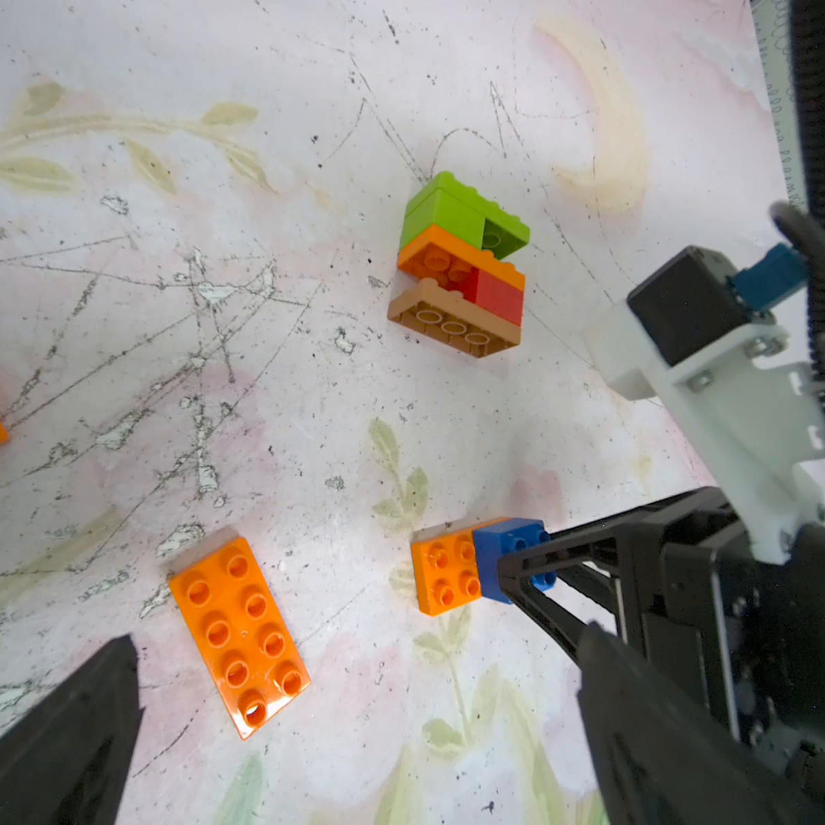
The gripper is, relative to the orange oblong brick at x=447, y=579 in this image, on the left.
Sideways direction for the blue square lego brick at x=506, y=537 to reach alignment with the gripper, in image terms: left.
